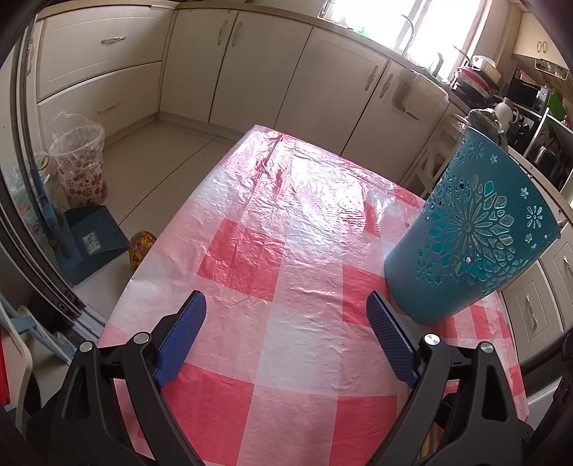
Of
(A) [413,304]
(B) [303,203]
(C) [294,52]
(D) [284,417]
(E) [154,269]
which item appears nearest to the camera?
(D) [284,417]

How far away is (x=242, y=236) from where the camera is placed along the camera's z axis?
0.558ft

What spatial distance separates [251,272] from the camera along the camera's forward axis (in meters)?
0.152

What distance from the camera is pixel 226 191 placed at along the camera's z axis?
19.3cm

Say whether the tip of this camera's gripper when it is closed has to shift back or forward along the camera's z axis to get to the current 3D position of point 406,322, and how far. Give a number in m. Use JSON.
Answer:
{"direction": "back", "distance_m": 0.050}

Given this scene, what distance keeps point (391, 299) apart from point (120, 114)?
4.133 ft

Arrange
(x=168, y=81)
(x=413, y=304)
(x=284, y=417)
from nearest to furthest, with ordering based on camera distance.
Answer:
(x=284, y=417) → (x=413, y=304) → (x=168, y=81)

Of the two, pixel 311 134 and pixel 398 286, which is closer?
pixel 398 286

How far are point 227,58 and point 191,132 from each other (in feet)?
1.534

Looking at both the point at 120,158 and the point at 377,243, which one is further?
the point at 120,158

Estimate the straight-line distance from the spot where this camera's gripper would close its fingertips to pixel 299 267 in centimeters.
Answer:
4.2

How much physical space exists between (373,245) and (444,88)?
1.050 metres

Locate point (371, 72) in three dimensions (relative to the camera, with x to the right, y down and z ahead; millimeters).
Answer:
(390, -716, 738)

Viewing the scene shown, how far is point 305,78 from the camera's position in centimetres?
82.8

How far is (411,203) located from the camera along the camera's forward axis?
1.100ft

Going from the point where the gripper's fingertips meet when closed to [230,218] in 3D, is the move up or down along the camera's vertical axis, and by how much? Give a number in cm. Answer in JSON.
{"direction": "up", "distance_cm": 4.7}

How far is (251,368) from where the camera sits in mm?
109

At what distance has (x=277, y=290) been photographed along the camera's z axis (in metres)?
0.150

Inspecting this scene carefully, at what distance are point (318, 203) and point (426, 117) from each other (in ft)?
2.961

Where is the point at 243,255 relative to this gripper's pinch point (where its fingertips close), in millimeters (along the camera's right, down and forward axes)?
(-30, -18, 28)

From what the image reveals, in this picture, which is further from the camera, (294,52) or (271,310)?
(294,52)

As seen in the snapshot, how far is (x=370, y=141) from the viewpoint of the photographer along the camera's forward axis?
3.183ft

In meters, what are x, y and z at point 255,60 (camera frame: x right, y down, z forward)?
(-0.136, -0.809, 0.796)

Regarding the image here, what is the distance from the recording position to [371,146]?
0.984 metres

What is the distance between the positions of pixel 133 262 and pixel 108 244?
0.536 ft

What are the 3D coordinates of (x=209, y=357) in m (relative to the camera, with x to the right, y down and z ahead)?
(-0.042, 0.070, 0.104)

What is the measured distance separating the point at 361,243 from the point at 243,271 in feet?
0.415
